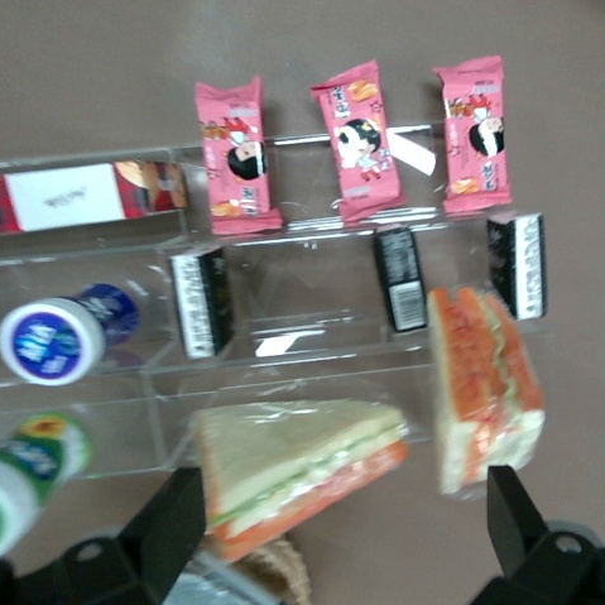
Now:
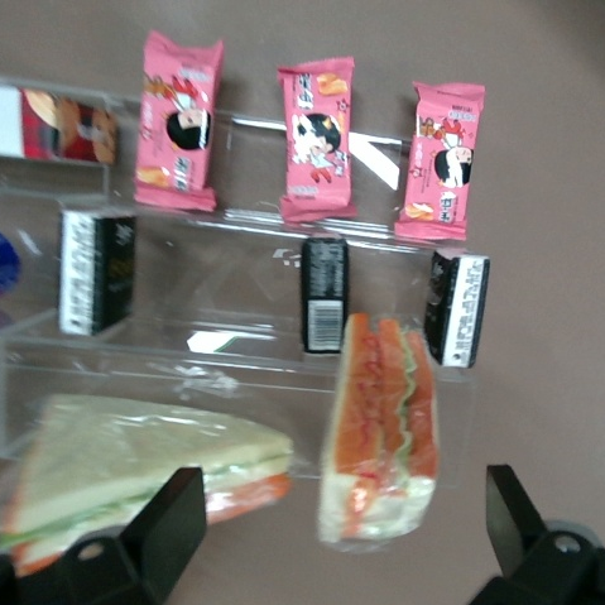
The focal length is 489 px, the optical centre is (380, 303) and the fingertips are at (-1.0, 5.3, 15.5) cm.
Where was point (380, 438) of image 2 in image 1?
[487, 388]
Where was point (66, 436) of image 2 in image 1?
[225, 438]
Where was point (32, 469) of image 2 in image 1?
[213, 465]
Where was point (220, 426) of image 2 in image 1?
[340, 409]
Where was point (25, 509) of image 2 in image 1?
[222, 495]
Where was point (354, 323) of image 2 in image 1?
[435, 298]
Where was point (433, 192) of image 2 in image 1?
[474, 165]
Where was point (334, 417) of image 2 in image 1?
[441, 379]
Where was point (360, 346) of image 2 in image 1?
[446, 316]
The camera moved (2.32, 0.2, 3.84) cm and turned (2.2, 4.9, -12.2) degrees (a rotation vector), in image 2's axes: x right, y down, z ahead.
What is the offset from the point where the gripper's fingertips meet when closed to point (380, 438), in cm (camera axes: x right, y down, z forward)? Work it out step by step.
In image 1: (487, 388)
Lens distortion: small
Corrected for the turn = (487, 388) rotated by (-2.2, -4.9, 12.2) degrees = (423, 422)
Shift in x = 423 − 380 = 43 px
Pixels from centre = 423 − 380 = 43 px
Depth = (focal length × move right − pixels from centre × move ahead) / shift = (489 × 2.32 − 43 × 3.84) / 43 = (1134.48 − 165.12) / 43 = 969.36 / 43 = 22.5 cm
Right of the camera = (x − centre x) × depth / focal length = (380 − 380) × 22.5 / 489 = 0.0 cm
Down from the camera = (y − centre y) × depth / focal length = (438 − 303) × 22.5 / 489 = 6.2 cm
Offset = (right, down, depth) − fingertips = (0.0, 6.2, 22.5) − (-1.0, 5.3, 15.5) = (1.0, 0.9, 7.0) cm
Would closing now pinch that exact spot? no
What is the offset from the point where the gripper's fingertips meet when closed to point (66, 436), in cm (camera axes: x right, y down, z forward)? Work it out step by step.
In image 1: (225, 438)
Lens distortion: small
Corrected for the turn = (225, 438) rotated by (-2.2, -4.9, 12.2) degrees = (147, 421)
Shift in x = 147 − 66 = 81 px
Pixels from centre = 147 − 380 = -233 px
Depth = (focal length × move right − pixels from centre × move ahead) / shift = (489 × 2.32 − (-233) × 3.84) / 81 = (1134.48 − (-894.72)) / 81 = 2029.2 / 81 = 25.1 cm
Right of the camera ≈ -16.3 cm
Down from the camera ≈ 7.0 cm
Offset = (right, down, depth) − fingertips = (-16.3, 7.0, 25.1) − (-1.0, 5.3, 15.5) = (-15.3, 1.7, 9.6) cm
Would closing now pinch that exact spot? no
